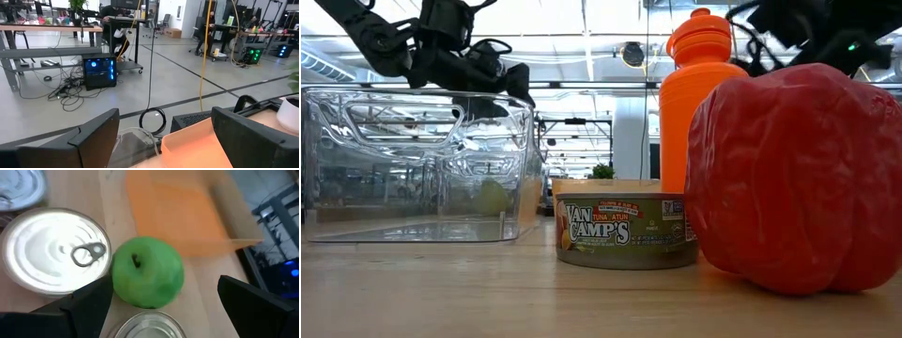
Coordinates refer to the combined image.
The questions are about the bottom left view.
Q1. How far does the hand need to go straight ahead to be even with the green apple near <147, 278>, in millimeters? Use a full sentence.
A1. The fingertips would draw level with the green apple near <147, 278> after a forward move of 23 millimeters.

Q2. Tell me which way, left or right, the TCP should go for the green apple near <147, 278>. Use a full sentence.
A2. Aligning the TCP with the green apple near <147, 278> requires a shift to the left.

